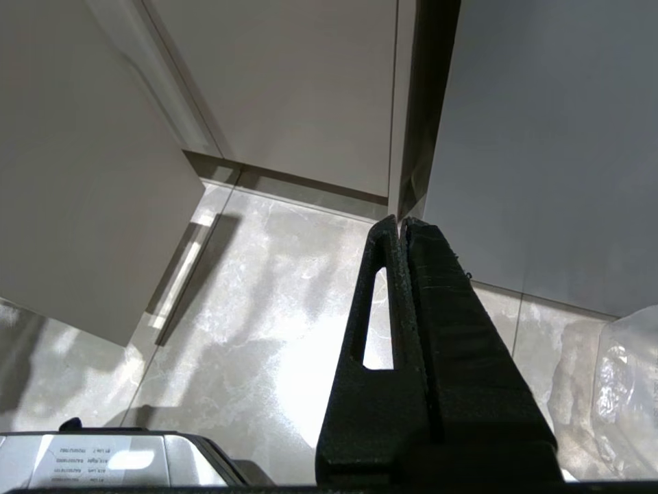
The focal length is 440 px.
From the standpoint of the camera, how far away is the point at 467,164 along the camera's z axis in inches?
19.30

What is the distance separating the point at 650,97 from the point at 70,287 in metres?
0.664

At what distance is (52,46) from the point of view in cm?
48.9

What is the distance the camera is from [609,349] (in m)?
0.717

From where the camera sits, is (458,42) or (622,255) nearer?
(458,42)

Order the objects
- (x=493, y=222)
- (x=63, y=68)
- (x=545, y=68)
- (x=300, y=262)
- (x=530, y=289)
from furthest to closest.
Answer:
(x=300, y=262) > (x=530, y=289) > (x=493, y=222) > (x=63, y=68) > (x=545, y=68)

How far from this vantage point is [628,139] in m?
0.376

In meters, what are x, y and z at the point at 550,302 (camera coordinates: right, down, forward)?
(0.408, 0.103, 0.781)

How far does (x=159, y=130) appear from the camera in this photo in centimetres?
69.1

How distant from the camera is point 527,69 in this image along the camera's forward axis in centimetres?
35.3

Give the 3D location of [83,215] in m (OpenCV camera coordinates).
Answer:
(-0.310, -0.040, 0.584)

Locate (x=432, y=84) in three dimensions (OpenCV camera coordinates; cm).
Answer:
(13.3, -21.0, 55.6)

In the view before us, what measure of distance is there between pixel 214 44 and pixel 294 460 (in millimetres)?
622

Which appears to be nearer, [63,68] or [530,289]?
[63,68]

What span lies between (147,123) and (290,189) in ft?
1.018

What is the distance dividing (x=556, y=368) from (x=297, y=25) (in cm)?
69.0

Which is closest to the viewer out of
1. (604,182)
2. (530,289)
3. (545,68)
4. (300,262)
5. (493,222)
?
(545,68)

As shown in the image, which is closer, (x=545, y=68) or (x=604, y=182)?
(x=545, y=68)

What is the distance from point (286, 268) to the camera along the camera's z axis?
837 mm

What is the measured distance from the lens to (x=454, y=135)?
45.6 cm

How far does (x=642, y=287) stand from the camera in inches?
23.77

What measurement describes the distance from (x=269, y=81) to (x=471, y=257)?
0.403 meters

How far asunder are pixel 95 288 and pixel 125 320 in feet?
0.311
